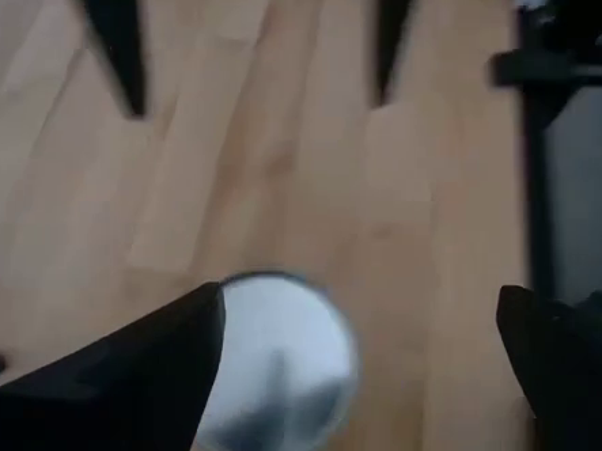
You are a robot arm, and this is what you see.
between the spot at pixel <484, 298> and the spot at pixel <142, 56> which is further from camera -> the spot at pixel <484, 298>
If you stretched a string from the spot at pixel <222, 333> straight to the spot at pixel <484, 298>, how long would it be? Give it in m. A rough figure will do. -> roughly 0.20 m
Is it the spot at pixel <374, 376> or the spot at pixel <271, 243> that's farther from the camera? -> the spot at pixel <271, 243>
